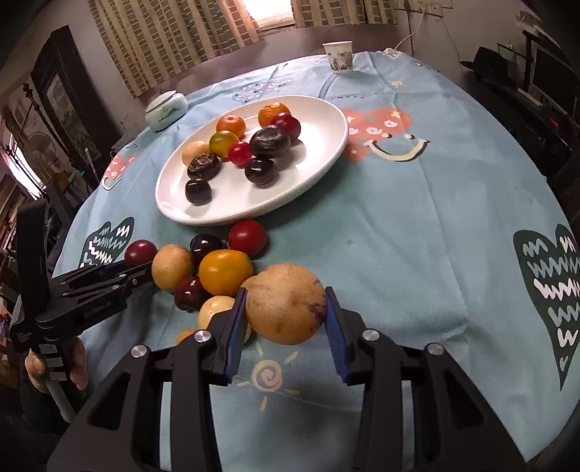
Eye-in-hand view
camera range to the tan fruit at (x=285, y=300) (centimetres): 9.5
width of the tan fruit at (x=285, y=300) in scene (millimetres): 38
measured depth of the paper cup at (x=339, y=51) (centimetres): 36.8
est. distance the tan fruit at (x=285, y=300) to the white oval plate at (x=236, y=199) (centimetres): 16.3
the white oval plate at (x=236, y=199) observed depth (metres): 0.232
